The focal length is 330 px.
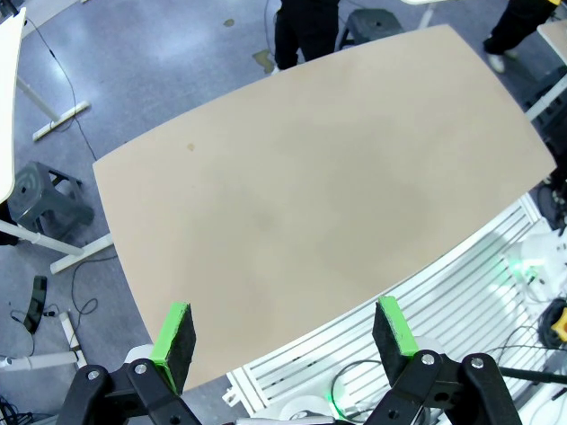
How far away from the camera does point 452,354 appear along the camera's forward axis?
73.2 centimetres

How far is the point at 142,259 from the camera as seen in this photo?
0.676 metres

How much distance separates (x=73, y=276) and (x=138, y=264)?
122.4 centimetres

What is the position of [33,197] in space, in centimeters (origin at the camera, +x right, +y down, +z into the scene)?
(-118.9, -8.0, 123.2)

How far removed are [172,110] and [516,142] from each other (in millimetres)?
1749

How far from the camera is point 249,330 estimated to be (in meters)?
0.632

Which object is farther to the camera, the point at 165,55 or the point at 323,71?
the point at 165,55

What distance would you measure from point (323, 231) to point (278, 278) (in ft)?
0.455

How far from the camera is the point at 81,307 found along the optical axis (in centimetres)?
147.8

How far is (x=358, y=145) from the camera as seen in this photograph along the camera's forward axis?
0.751m

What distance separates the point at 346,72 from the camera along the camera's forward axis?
819 millimetres

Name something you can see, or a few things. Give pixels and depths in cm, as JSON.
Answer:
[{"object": "bare beige rectangular table", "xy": [312, 195], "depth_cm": 71.5}]

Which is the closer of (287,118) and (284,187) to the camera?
(284,187)

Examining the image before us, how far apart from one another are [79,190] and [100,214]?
0.216 metres

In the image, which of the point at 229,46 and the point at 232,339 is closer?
the point at 232,339

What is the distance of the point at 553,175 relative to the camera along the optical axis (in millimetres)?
1614

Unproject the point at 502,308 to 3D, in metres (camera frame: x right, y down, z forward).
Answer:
(0.631, 0.273, 0.762)

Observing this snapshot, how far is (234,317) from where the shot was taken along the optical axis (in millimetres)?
639
